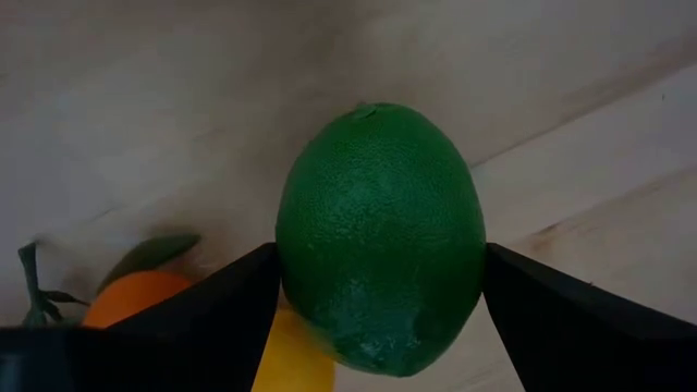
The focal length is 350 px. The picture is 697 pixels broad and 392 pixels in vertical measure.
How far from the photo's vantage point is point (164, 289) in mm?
124

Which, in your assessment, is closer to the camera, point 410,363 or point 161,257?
point 410,363

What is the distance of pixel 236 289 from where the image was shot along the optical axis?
74 millimetres

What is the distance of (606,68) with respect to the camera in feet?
0.47

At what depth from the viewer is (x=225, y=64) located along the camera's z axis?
0.12m

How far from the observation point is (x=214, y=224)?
0.493 feet

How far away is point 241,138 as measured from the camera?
0.14 meters

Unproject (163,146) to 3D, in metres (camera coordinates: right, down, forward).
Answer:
(-0.071, -0.020, 0.133)

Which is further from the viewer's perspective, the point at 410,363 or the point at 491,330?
the point at 491,330

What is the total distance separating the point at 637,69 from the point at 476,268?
4.75 inches

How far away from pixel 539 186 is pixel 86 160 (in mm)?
191

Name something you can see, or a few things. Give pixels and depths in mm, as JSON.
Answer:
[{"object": "yellow mango", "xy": [289, 359], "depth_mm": 133}]

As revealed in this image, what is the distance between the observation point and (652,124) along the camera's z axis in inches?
6.19

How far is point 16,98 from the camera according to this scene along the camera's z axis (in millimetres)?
120

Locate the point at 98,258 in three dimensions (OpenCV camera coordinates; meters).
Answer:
(-0.108, 0.025, 0.150)

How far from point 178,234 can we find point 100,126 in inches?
1.99

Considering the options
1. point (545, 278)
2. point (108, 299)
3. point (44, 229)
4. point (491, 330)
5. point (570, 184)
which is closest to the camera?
point (545, 278)

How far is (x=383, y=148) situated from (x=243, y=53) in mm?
67
